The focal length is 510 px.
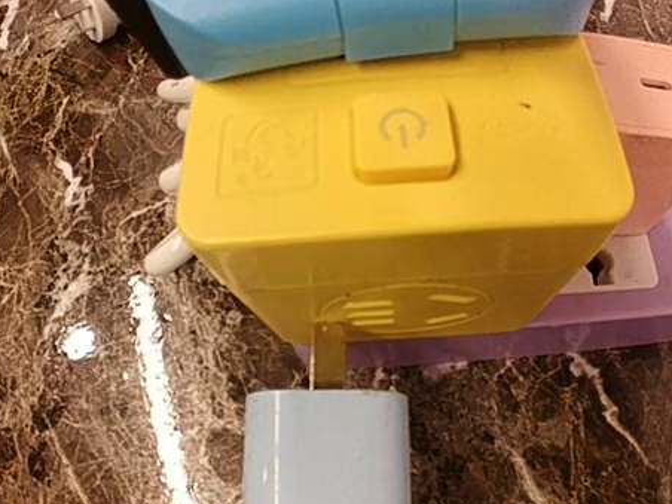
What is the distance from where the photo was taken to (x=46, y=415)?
0.14 meters

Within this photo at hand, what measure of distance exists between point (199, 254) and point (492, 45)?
0.158ft

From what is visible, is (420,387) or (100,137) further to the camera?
(100,137)

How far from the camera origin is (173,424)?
0.14 meters

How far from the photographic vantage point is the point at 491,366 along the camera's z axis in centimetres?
13.7

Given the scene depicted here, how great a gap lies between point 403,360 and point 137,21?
4.04 inches

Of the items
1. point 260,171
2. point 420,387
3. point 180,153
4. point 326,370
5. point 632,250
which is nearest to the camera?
point 260,171

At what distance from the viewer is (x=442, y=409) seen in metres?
0.13

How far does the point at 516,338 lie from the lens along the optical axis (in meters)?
0.12

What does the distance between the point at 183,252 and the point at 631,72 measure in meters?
0.13

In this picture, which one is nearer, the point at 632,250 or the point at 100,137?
the point at 632,250

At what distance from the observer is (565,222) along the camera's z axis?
0.06 meters

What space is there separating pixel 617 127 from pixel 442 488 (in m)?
0.10

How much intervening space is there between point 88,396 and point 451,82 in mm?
139

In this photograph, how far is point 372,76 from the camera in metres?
0.07

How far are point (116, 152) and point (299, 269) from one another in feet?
0.48

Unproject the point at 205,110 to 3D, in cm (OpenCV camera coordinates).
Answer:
(-1.8, -1.9, 6.7)

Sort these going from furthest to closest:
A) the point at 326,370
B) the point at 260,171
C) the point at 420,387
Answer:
the point at 420,387, the point at 326,370, the point at 260,171

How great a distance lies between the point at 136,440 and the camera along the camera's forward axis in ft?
0.45

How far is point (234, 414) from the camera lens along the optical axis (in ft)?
0.45

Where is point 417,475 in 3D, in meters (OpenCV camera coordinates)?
(0.022, 0.060, 0.127)

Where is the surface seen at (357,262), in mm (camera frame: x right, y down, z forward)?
(3, 1, 65)

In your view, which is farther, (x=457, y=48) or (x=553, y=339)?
(x=553, y=339)
